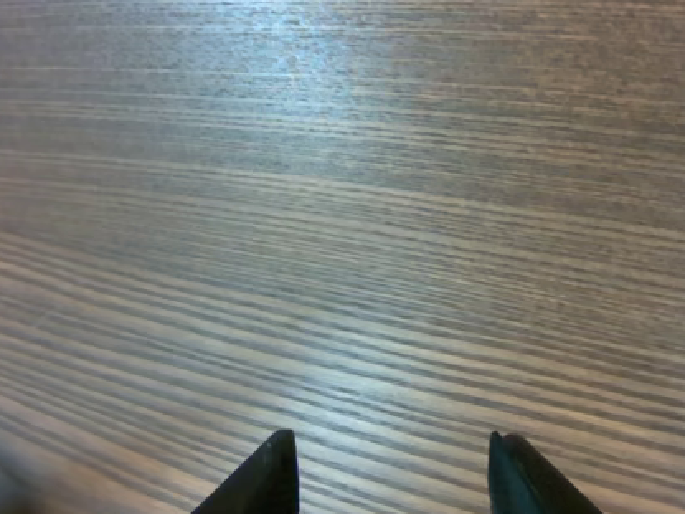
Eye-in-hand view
<question>Identify whichever of point <306, 142> and point <73, 371> lies farther from the camera.</question>
<answer>point <73, 371></answer>
<question>Which is at less depth: point <426, 432> or point <14, 296>?</question>
<answer>point <426, 432></answer>
<question>From where this photo was taken, how far away is point <337, 23>?</question>
<answer>0.167 metres</answer>
<question>Could you estimate how far point <266, 22> is from the camera?</question>
<answer>0.178 metres</answer>
<question>Give the depth of point <197, 121> relative to the camera.</question>
<answer>0.199 metres</answer>
<question>Judging from the image, how far is point <14, 296> from point <337, 23>?</question>
<answer>0.207 metres</answer>
